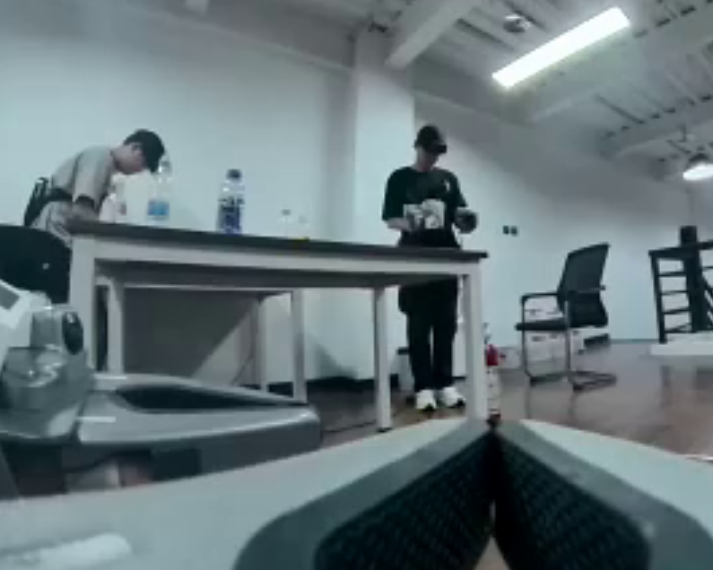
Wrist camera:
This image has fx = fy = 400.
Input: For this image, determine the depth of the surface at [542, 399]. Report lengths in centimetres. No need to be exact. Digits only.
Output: 213
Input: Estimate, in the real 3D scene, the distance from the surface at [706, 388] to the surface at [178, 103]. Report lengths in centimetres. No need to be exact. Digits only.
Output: 374
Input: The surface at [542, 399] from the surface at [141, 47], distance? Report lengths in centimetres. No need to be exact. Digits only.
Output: 346
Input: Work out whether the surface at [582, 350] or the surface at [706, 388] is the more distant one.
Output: surface at [582, 350]
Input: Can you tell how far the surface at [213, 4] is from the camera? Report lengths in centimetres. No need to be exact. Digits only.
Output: 268
